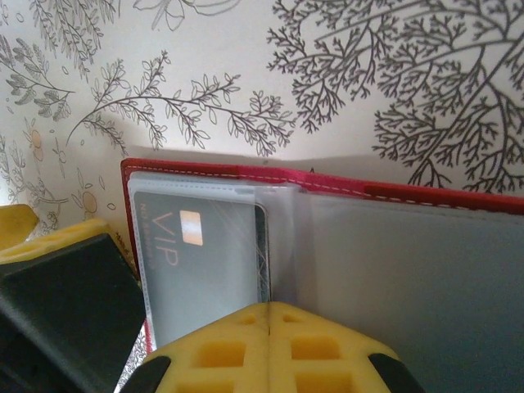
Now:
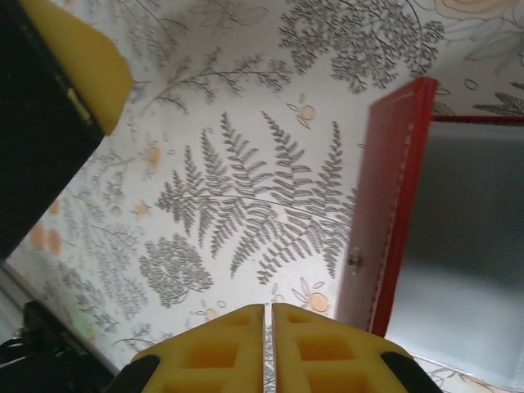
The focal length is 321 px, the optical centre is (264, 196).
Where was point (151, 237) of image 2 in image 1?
hidden
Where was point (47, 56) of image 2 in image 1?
moved
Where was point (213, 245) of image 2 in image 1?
hidden
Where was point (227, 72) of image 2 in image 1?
[180, 99]
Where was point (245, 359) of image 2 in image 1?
on the gripper
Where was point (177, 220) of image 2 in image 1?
hidden
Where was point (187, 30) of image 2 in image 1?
[115, 13]
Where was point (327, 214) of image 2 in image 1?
hidden
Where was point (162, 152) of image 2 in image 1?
[100, 203]
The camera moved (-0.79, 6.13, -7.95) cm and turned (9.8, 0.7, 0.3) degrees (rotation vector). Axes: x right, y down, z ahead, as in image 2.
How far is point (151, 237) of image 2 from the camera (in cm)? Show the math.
Same point in image 1: hidden, so can't triangulate
Depth ≈ 24.3 cm
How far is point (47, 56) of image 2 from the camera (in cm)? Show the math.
Same point in image 1: it moved, so can't triangulate
Depth ≈ 6.9 cm
